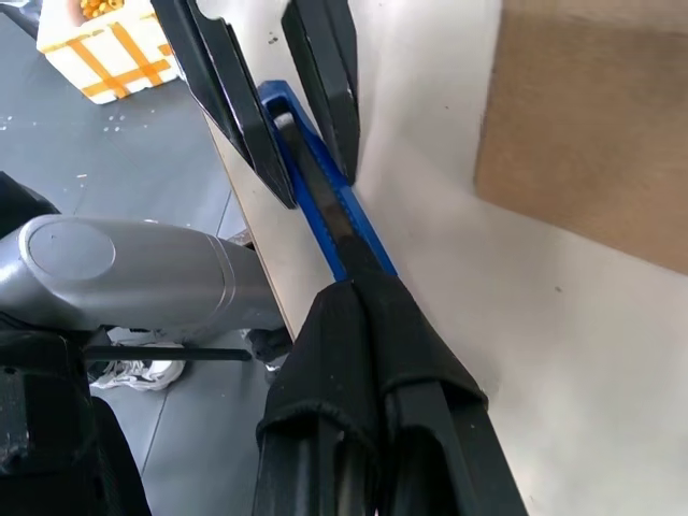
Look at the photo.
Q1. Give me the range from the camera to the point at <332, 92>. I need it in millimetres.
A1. 111 millimeters

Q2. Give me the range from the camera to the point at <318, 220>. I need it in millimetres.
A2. 122 millimeters

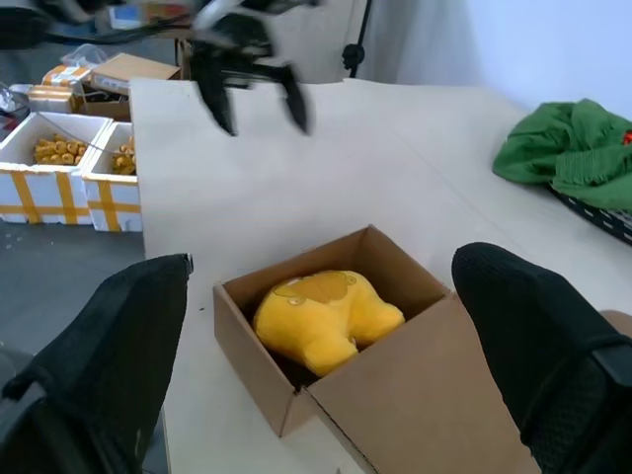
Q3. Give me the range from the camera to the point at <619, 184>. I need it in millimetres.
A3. 480 millimeters

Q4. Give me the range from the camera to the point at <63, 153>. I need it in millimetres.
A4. 1356 millimeters

